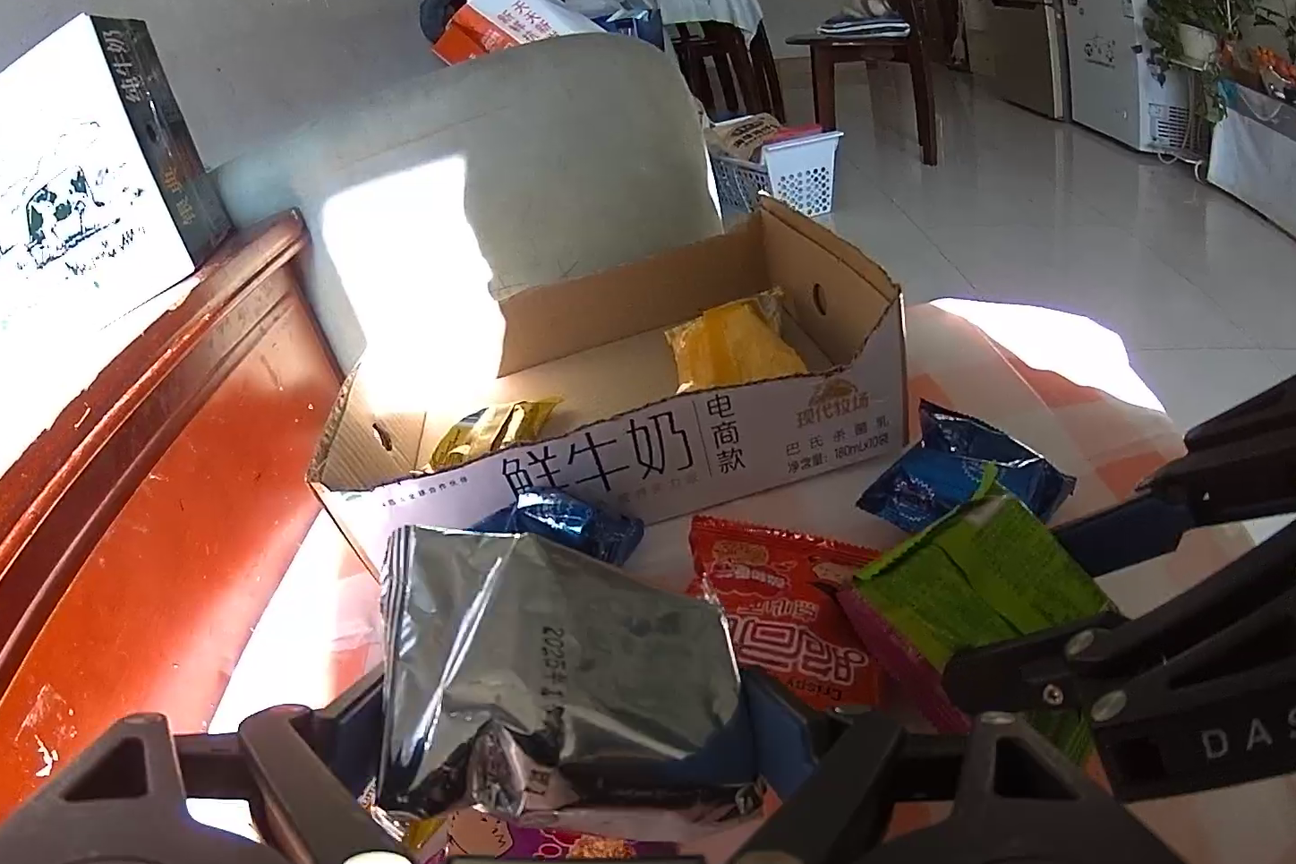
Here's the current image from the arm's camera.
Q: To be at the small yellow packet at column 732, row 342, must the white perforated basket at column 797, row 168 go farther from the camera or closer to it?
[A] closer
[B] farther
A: [A]
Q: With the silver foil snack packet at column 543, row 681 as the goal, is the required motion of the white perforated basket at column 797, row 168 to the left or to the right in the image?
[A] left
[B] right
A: [A]
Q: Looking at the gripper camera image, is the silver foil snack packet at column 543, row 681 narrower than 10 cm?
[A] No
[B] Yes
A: [B]
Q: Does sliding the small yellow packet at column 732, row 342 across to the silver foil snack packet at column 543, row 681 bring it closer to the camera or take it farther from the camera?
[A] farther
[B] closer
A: [B]
